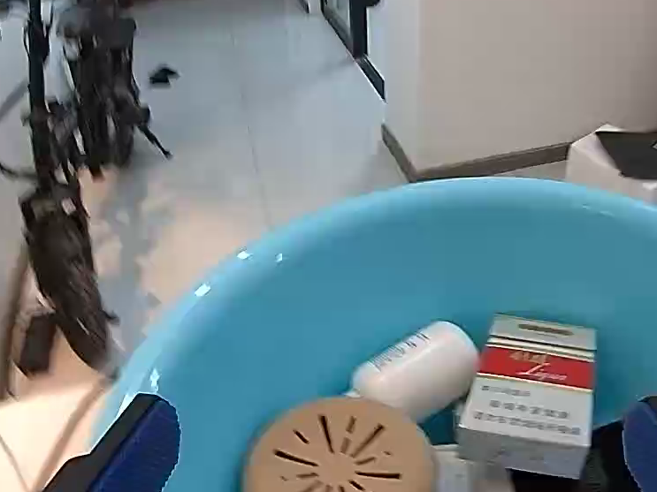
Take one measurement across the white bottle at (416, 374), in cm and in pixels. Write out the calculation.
Physical size: about 3.9 cm
Endpoints: (397, 343), (439, 412)
Apparent size = sqrt((439 - 397)^2 + (412 - 343)^2) = 81 px
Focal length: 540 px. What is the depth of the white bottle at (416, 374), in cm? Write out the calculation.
Distance from the camera = focal length * physical size / apparent size = 540 * 3.9 / 81 = 26.0 cm
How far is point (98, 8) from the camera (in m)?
1.229
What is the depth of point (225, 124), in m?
1.974
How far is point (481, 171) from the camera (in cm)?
168.2
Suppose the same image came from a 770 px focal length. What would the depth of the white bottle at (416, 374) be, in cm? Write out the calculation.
Distance from the camera = focal length * physical size / apparent size = 770 * 3.9 / 81 = 37.1 cm
